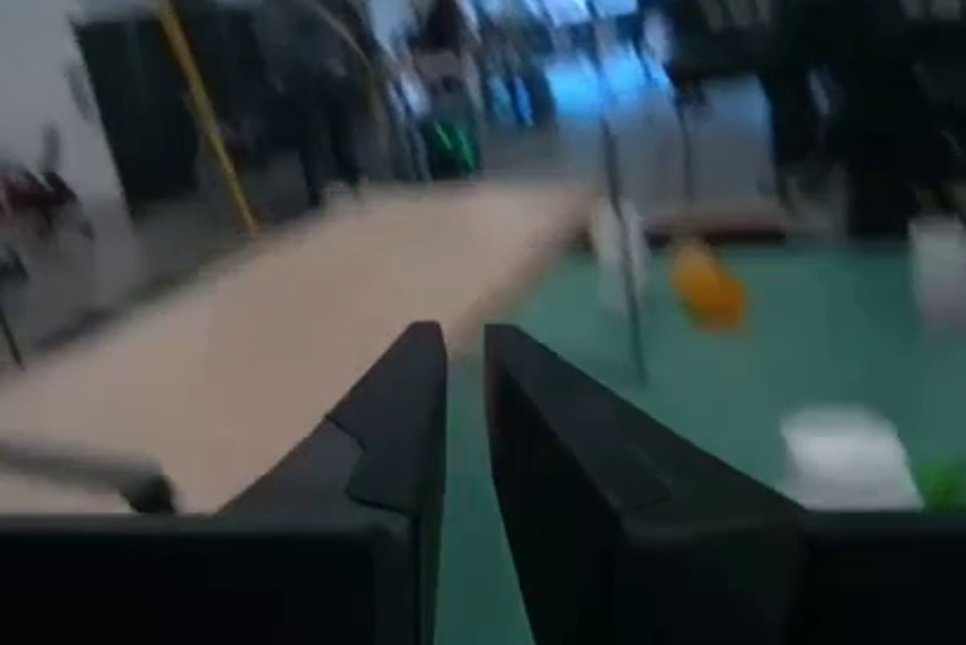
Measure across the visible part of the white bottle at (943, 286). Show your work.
Actual size ≈ 7.6 cm
Edge pixels: (943, 218), (943, 329)
Size in the image = 329 − 218 = 111 px
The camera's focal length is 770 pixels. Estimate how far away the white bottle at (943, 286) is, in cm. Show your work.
Distance = focal length × actual size / size in the image = 770 × 7.6 / 111 = 52.7 cm
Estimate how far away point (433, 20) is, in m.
4.09
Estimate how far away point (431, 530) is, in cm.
7.5
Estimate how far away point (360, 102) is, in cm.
420.4
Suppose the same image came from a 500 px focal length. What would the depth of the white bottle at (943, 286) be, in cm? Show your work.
Distance = focal length × actual size / size in the image = 500 × 7.6 / 111 = 34.2 cm
